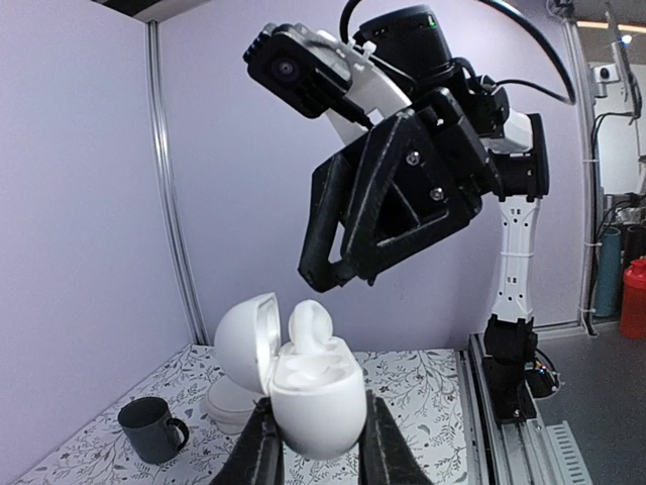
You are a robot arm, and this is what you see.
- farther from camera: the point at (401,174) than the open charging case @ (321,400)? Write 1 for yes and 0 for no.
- 1
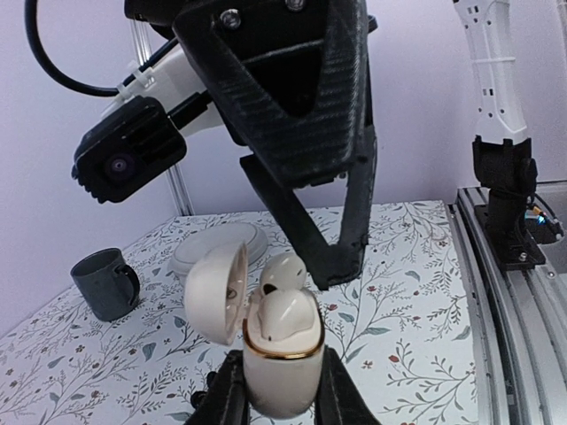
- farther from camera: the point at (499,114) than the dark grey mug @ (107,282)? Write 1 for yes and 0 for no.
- 0
